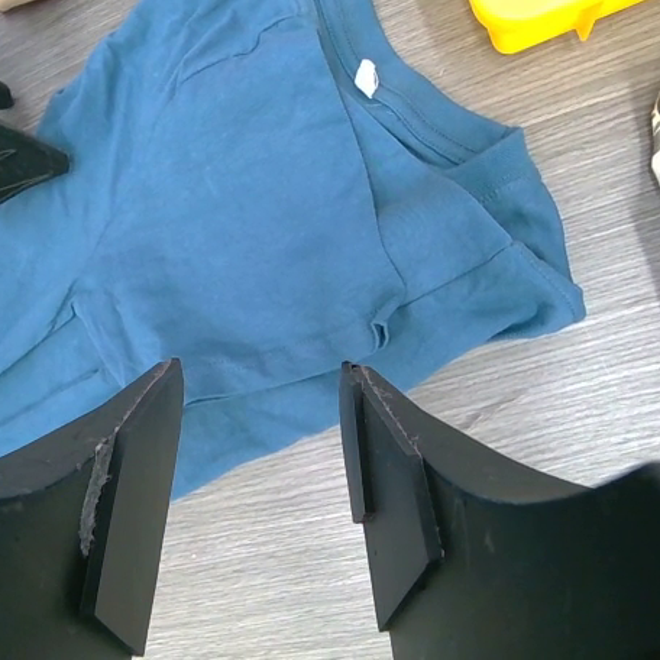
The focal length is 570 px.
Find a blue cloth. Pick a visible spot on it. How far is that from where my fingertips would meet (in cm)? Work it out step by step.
Where the fingertips would meet: at (260, 380), depth ≈ 14.9 cm
Blue cloth: at (258, 222), depth ≈ 32.5 cm
Ahead = object depth - fingertip depth = 32.5 - 14.9 = 17.6 cm
Right of the fingertips ≈ -0.5 cm
Down from the fingertips ≈ -6.9 cm
Total distance = √(ahead² + right² + down²) = √(17.6² + (-0.5)² + (-6.9)²) = 18.9 cm
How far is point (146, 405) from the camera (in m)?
0.11
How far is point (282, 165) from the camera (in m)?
0.32
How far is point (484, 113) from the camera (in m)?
0.29
